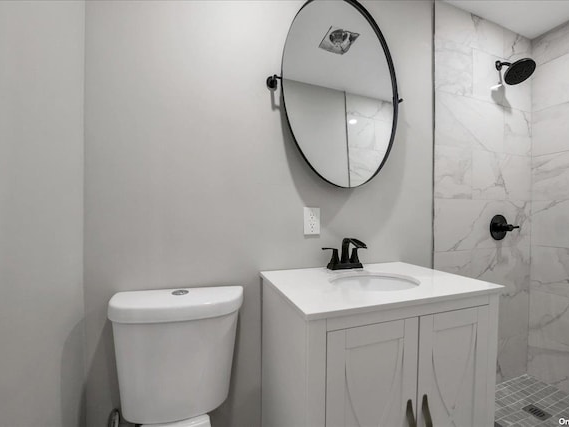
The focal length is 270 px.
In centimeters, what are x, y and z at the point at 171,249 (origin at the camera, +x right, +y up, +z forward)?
(-43, -14, 104)

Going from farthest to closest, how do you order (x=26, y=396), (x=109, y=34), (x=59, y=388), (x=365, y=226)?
(x=365, y=226) > (x=109, y=34) > (x=59, y=388) > (x=26, y=396)

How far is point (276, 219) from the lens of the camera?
1.16 meters

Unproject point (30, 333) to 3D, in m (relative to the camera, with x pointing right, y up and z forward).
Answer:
(-0.64, -0.30, 0.71)

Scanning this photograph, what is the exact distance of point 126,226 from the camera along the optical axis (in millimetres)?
1001

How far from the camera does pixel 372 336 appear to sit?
0.75 meters

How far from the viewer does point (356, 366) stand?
743 millimetres

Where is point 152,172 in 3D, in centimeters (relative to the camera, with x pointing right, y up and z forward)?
(-49, 15, 102)

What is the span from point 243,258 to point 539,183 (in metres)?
1.89

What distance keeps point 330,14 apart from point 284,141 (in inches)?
24.6

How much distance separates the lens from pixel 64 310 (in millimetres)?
865

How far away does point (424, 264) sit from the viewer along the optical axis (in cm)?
142

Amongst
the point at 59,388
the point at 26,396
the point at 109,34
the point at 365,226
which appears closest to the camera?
the point at 26,396

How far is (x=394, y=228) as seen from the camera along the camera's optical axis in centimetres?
135

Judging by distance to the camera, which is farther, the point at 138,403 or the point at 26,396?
the point at 138,403

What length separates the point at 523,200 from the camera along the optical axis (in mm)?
1660

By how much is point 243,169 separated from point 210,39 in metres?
0.52

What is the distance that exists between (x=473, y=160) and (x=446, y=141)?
22cm

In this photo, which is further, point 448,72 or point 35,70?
point 448,72

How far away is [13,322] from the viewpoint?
0.65 metres

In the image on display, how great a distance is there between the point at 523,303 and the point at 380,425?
153 centimetres

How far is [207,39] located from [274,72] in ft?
0.93
